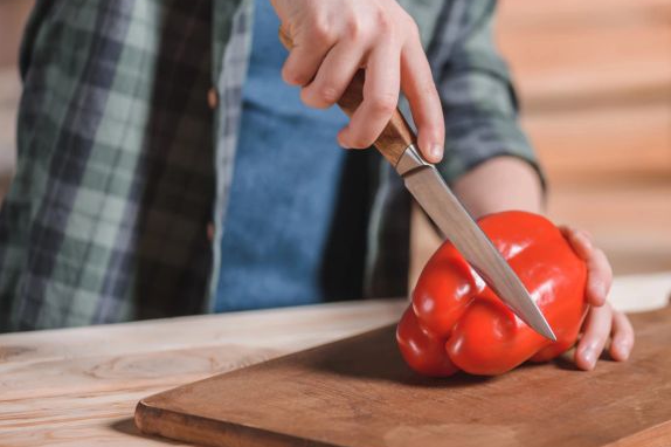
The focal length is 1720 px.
(1) Estimate the distance from the camera to the red bell pepper. (in cm) Just the number.
Solution: 91.0
(2) How wide do my fingers need to spread to hold the red bell pepper (cm)? Just the number.
Solution: 7.3
(3) How long is the red bell pepper at its longest point (cm)? Just the number.
Solution: 10.7
(4) Longest visible extent of the knife located at column 444, row 208 (cm)? Just the number.
Solution: 22.0
